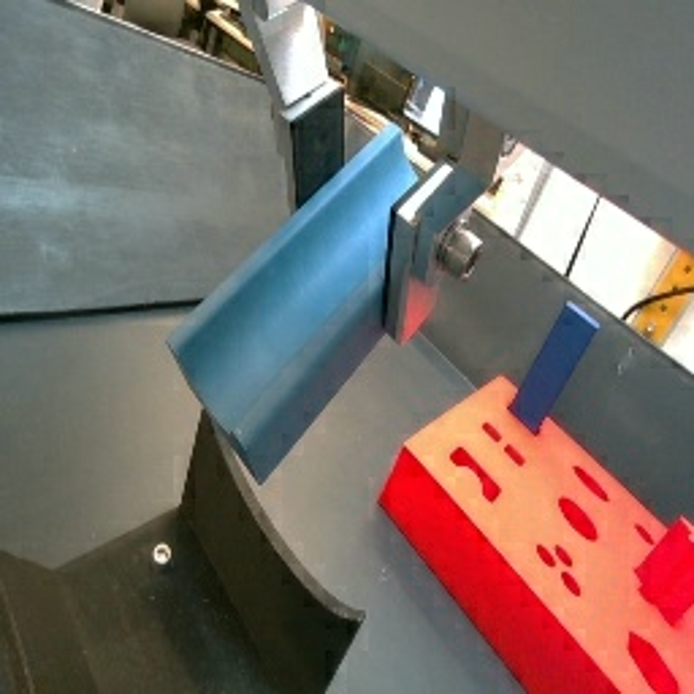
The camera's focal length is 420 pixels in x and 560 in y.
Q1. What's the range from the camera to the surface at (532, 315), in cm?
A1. 53.9 cm

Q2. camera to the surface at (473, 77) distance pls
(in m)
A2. 0.067 m

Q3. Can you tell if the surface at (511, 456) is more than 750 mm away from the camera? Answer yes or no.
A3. no

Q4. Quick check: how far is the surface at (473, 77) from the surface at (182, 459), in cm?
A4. 27.7 cm

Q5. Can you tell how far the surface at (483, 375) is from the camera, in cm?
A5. 56.8 cm

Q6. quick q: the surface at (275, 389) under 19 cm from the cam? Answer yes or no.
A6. yes

